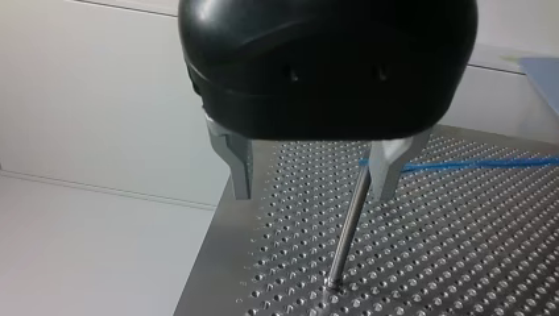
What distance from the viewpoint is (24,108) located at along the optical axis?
1.372 m

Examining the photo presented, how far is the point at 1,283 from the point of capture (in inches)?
43.80

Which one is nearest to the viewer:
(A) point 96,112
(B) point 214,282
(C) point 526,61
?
(B) point 214,282

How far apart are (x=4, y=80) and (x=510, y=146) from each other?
4.886 feet

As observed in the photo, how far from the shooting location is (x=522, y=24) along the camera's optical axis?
130.0 cm

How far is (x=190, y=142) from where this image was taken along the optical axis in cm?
137.8

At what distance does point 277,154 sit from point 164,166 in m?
0.949

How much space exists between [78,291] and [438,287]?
3.481ft

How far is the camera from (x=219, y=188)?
1466mm

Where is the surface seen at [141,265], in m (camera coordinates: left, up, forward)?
(0.442, -0.295, 1.248)

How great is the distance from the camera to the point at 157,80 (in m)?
1.275

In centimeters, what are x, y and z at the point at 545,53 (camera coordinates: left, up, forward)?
(-86.5, 38.9, 132.9)

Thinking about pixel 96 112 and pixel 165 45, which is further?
pixel 96 112

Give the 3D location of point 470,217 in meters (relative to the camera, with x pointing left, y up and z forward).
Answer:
(-0.239, -0.061, 0.518)

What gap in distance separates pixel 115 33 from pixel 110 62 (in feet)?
0.315

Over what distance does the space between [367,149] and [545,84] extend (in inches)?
28.75

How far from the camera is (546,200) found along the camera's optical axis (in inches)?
23.18

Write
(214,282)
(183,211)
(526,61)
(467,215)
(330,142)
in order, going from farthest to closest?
(183,211), (526,61), (330,142), (467,215), (214,282)

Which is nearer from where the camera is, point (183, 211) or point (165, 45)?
point (165, 45)

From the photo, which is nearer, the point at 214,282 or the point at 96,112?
the point at 214,282

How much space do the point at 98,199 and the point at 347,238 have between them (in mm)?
1354

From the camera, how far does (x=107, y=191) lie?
151.6cm

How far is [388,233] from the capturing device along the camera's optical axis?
46.3cm
